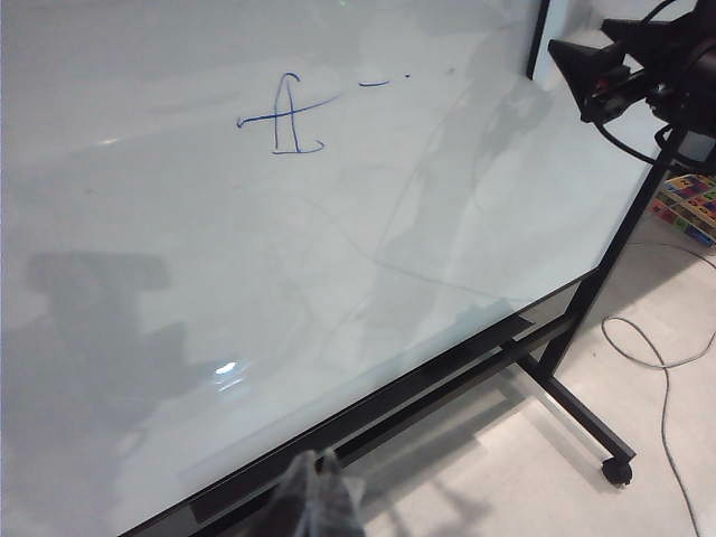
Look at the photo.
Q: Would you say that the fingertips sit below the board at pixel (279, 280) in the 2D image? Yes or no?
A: Yes.
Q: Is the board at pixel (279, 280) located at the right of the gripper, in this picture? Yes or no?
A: no
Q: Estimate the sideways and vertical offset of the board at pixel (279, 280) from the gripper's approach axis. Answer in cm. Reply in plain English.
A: Move the gripper 7.6 cm left and 15.7 cm down.
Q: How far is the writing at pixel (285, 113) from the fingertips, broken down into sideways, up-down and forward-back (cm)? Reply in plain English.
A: 5.2 cm left, 0.0 cm up and 30.9 cm forward.
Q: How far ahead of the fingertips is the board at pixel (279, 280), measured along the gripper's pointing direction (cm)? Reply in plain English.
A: The board at pixel (279, 280): 34.1 cm.
